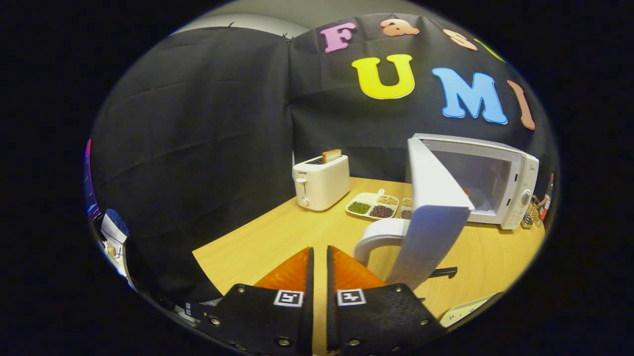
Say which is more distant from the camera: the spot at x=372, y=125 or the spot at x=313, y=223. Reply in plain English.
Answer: I think the spot at x=372, y=125.
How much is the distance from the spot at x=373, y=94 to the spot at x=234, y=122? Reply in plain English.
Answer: About 67.9 centimeters, straight-line.
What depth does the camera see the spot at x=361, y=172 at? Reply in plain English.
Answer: Somewhere near 80.7 centimeters.
